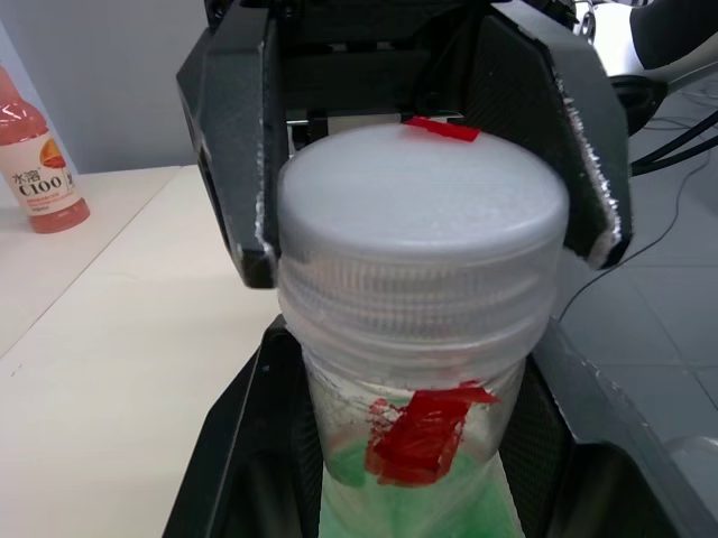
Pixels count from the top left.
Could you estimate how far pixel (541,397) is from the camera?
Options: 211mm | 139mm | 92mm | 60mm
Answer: 60mm
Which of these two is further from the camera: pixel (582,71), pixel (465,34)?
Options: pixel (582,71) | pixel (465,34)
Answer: pixel (465,34)
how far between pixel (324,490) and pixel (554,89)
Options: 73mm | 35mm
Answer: 73mm
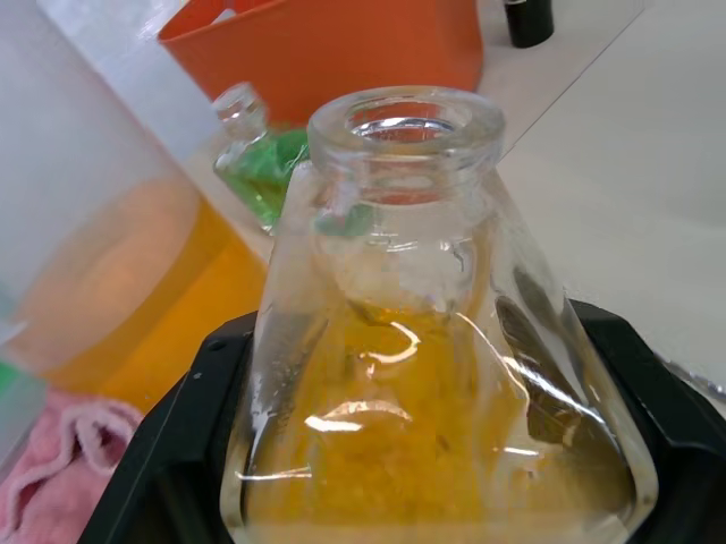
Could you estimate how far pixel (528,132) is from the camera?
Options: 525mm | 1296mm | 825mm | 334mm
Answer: 334mm
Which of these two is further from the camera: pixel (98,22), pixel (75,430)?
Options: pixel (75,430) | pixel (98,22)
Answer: pixel (98,22)
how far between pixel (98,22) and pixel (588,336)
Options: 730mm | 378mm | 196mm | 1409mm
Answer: 730mm
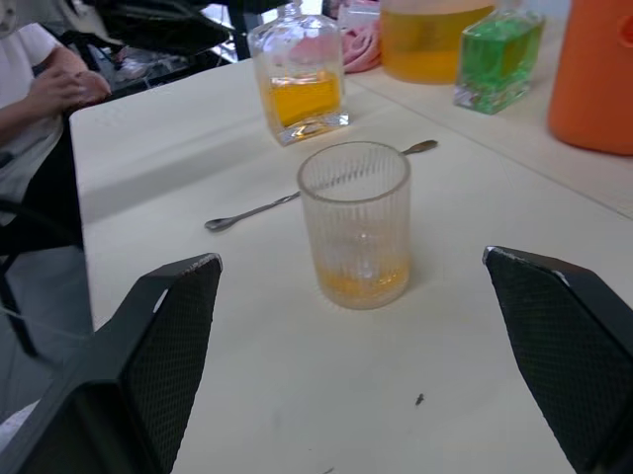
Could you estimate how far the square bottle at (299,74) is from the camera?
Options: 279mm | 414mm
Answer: 414mm
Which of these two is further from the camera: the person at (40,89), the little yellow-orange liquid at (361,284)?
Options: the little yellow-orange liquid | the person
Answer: the person
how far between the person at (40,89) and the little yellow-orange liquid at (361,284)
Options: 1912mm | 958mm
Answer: 958mm
